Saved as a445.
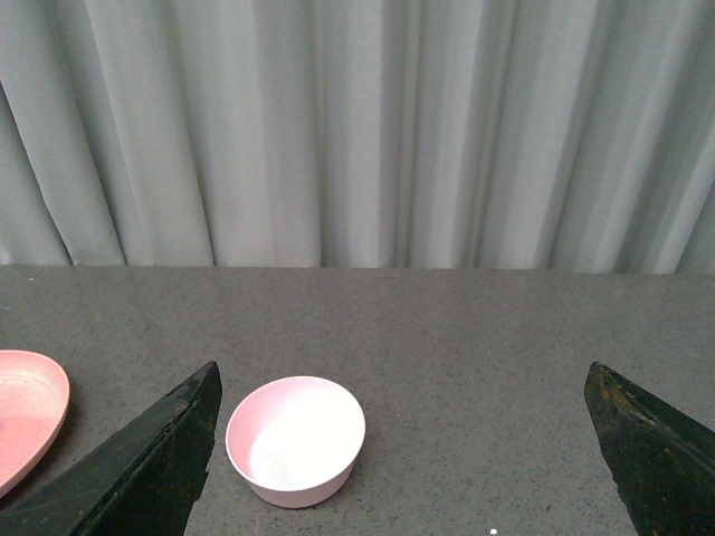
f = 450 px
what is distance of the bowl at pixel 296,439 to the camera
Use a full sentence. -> The bowl at pixel 296,439 is at a depth of 43.8 cm.
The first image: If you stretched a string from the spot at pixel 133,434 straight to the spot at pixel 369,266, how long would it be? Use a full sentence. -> The 3D distance between the spot at pixel 133,434 and the spot at pixel 369,266 comes to 67.2 cm.
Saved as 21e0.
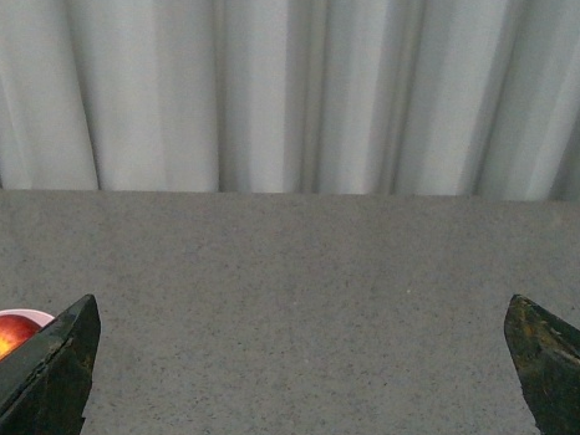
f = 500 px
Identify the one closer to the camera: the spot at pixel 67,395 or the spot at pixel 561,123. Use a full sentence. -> Of the spot at pixel 67,395 and the spot at pixel 561,123, the lower depth value goes to the spot at pixel 67,395.
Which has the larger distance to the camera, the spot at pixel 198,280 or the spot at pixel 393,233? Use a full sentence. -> In this photo, of the spot at pixel 198,280 and the spot at pixel 393,233, the more distant one is the spot at pixel 393,233.
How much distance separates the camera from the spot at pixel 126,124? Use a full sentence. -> In camera coordinates, the spot at pixel 126,124 has a depth of 66.2 cm.
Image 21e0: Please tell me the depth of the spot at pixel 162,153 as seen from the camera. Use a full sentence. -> The depth at the spot at pixel 162,153 is 68.4 cm.
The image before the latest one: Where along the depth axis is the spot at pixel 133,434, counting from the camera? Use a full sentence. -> Looking through the camera, the spot at pixel 133,434 is about 7.4 cm away.
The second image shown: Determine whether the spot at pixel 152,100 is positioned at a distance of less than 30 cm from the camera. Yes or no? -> No.
